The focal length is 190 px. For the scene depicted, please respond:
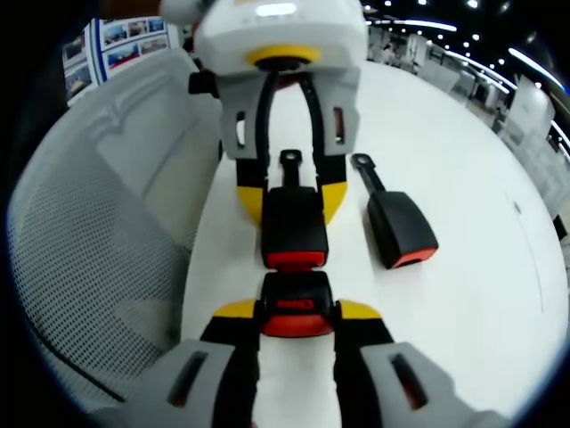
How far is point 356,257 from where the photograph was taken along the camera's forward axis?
15.5cm

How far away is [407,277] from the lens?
141 millimetres

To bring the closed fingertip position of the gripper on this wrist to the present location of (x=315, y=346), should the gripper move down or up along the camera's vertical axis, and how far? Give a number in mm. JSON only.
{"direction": "down", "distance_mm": 33}

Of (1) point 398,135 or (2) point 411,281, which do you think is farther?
(1) point 398,135

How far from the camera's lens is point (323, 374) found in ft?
0.334

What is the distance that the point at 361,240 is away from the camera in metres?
0.165

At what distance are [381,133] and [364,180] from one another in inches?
5.64

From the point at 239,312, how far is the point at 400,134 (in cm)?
36.1

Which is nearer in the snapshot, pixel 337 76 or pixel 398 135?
pixel 337 76

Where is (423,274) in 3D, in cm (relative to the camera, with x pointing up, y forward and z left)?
(-5.3, 14.1, -12.5)

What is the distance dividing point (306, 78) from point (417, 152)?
24.7 centimetres

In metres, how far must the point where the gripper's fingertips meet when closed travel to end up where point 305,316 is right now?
0.020

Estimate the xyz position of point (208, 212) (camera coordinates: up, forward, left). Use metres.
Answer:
(0.006, 0.187, 0.088)

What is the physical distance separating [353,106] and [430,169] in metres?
0.207

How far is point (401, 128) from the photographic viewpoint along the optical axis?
0.294 meters

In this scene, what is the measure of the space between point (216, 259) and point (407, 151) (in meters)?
0.307

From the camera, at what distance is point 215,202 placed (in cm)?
19.4

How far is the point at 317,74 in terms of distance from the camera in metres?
0.093

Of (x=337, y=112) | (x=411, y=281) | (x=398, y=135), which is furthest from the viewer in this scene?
(x=398, y=135)

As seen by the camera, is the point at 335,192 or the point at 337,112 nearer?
the point at 337,112

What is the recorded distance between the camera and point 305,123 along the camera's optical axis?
0.289 m

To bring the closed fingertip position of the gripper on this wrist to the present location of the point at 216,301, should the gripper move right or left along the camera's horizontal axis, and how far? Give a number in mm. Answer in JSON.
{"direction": "left", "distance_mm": 66}

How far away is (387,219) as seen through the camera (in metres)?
0.144

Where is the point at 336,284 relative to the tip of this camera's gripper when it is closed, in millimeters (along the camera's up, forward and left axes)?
(8, 17, -32)

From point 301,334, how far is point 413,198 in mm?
193

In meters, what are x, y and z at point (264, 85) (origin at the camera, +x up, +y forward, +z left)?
(0.082, 0.094, 0.017)

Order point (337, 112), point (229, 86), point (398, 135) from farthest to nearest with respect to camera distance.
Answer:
point (398, 135)
point (337, 112)
point (229, 86)
